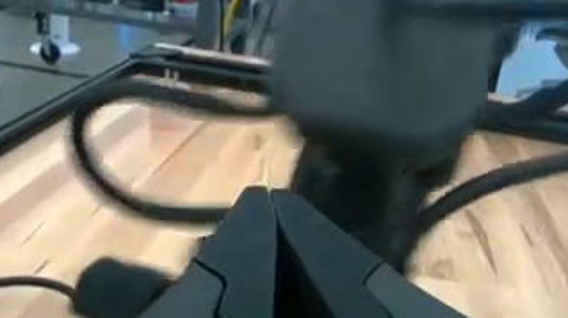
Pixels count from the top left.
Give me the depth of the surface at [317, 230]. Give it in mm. The surface at [317, 230] sits about 87 mm away.
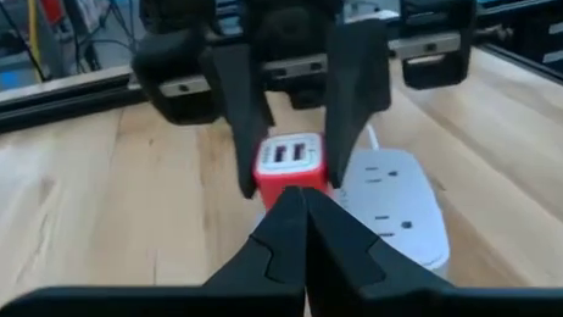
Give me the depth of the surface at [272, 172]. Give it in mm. The surface at [272, 172] sits about 170 mm away.
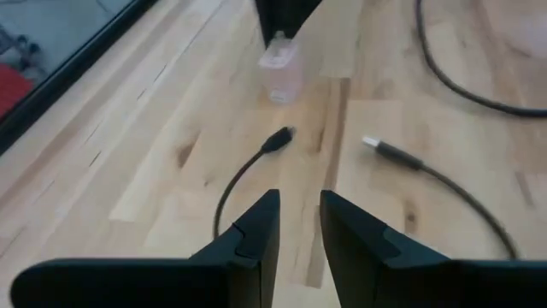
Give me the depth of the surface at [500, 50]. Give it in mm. The surface at [500, 50] sits about 268 mm away.
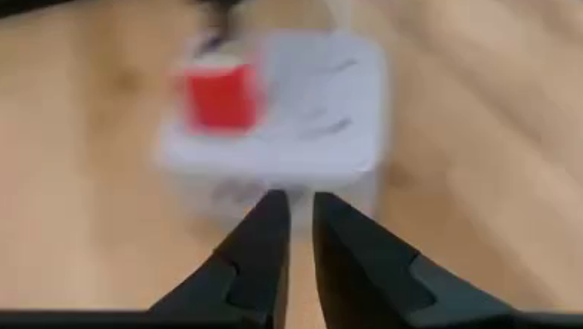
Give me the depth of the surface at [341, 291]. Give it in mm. The surface at [341, 291] sits about 84 mm away.
